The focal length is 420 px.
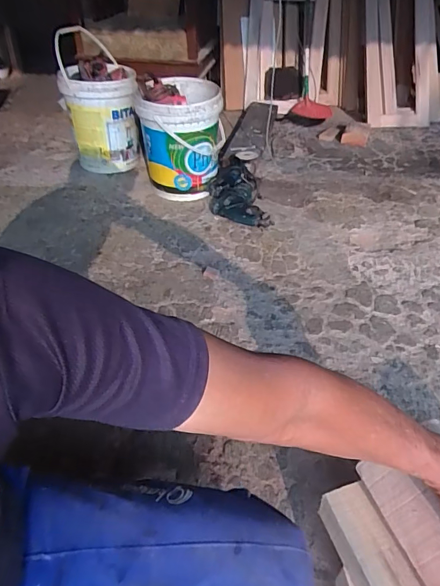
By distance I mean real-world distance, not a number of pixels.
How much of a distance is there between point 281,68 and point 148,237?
4.633 feet

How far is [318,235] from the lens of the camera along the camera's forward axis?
145.3 cm

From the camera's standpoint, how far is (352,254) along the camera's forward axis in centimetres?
139.6

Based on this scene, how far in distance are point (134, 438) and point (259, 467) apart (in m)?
0.253

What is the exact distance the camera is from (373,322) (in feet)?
3.746

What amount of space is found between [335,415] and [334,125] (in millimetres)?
2108

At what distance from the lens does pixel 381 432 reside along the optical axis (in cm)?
39.3

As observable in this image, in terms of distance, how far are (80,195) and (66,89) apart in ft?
1.269

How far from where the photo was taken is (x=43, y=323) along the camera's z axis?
21.9cm

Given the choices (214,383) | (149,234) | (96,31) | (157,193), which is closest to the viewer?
(214,383)

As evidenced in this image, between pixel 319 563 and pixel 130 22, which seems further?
pixel 130 22

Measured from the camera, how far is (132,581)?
44.2 cm

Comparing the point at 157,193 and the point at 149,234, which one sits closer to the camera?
the point at 149,234

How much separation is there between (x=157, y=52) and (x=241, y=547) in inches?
85.00

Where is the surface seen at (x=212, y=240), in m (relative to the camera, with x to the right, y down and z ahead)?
(-0.025, -0.180, 1.434)

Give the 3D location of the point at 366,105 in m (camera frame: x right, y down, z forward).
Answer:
(0.779, -0.998, 2.239)

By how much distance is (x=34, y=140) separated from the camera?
6.732 feet

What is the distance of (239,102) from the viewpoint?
8.003 feet

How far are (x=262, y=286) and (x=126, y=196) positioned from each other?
2.316 feet

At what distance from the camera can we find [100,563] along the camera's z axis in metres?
0.444

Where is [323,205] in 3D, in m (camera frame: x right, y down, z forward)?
(0.394, -0.332, 1.599)

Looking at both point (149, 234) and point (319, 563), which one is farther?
point (149, 234)

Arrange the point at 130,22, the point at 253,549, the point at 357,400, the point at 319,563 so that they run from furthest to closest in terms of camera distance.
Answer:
the point at 130,22 → the point at 319,563 → the point at 253,549 → the point at 357,400
